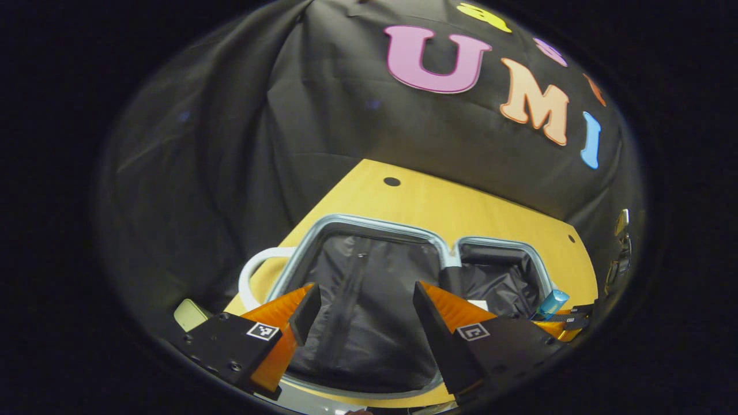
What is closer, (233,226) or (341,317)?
(341,317)

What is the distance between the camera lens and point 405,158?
2.049ft

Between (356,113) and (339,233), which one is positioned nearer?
(339,233)

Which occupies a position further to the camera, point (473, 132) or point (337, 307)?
point (473, 132)

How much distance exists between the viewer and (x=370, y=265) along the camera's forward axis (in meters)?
0.274

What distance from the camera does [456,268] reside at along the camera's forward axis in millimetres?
237

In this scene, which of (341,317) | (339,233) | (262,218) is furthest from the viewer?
(262,218)

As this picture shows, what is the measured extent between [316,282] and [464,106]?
2.054 feet

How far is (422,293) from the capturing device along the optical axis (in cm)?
11.9

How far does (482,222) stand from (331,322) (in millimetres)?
473

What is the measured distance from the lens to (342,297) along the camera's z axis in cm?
22.6

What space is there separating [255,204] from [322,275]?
1.881 feet

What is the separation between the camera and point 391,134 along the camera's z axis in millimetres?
570

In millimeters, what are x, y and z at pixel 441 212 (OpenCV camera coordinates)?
(195, 4, 468)

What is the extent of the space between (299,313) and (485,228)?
0.501 metres

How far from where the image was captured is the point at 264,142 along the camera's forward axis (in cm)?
57.0

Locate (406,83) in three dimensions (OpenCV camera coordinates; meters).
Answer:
(0.113, -0.438, 0.420)

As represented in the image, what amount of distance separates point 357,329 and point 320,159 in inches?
26.34

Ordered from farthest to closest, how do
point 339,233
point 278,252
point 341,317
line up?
point 339,233, point 278,252, point 341,317

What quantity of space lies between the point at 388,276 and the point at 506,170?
59.3cm

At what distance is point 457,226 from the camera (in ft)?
1.413

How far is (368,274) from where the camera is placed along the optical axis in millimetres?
260

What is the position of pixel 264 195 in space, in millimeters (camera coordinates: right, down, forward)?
(-430, -75, 678)
